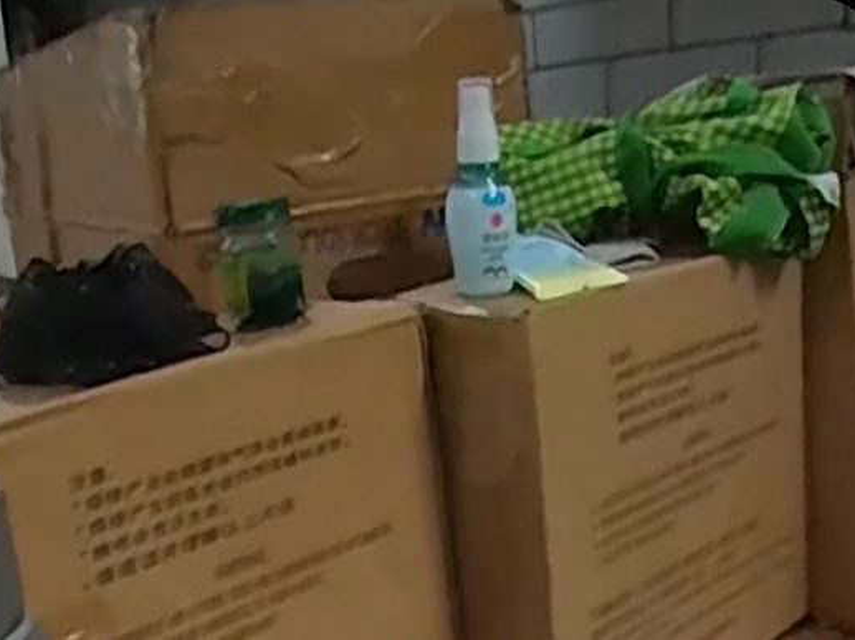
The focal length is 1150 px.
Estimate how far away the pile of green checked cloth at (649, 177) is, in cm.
74.1
